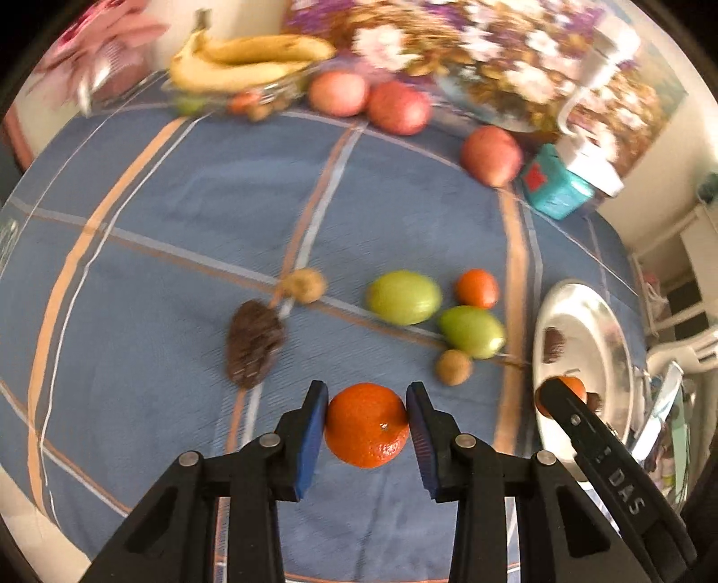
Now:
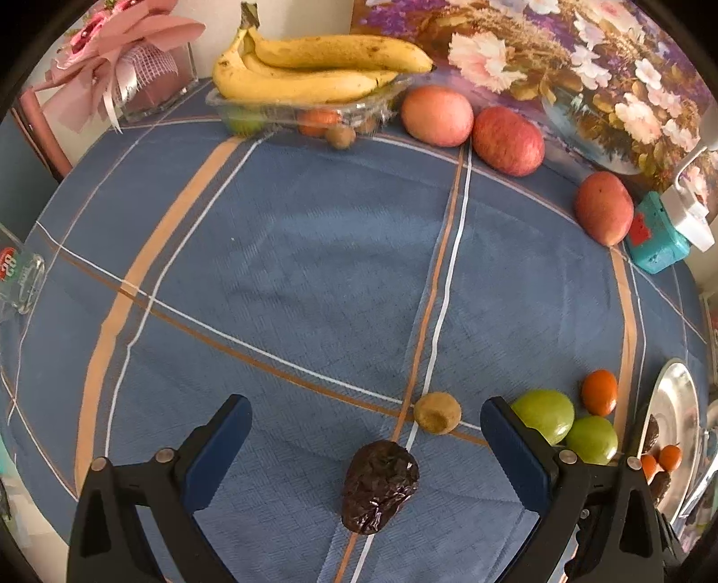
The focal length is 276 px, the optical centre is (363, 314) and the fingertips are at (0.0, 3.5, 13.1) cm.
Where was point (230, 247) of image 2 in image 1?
[169, 189]
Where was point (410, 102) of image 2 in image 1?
[315, 83]
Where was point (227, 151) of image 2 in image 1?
[174, 128]
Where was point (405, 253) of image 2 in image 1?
[294, 184]
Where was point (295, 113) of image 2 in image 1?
[227, 96]
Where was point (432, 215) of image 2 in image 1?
[319, 159]
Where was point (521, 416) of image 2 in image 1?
[378, 292]
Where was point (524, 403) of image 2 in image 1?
[381, 282]
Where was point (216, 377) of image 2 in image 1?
[148, 274]
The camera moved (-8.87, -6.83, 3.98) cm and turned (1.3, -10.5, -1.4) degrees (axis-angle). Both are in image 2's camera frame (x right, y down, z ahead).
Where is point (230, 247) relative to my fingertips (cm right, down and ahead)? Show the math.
Same point in image 1: (169, 189)
Lens distortion: too large to triangulate
Depth ≈ 17.7 cm
Right of the camera ≈ -9.5 cm
Down from the camera ≈ -4.8 cm
Offset = (right, down, depth) − fingertips = (-9.5, -4.8, 17.7) − (0.0, 3.5, 13.1) = (-9.5, -8.3, 4.6) cm
Between the fingers? no
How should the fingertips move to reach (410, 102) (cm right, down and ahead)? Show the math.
Same point in image 1: (315, 83)
Lens distortion: too large to triangulate
Depth ≈ 19.8 cm
Right of the camera ≈ 4.4 cm
Down from the camera ≈ -19.8 cm
Offset = (right, down, depth) − fingertips = (4.4, -19.8, 19.8) − (0.0, 3.5, 13.1) = (4.4, -23.3, 6.7) cm
Between the fingers? no
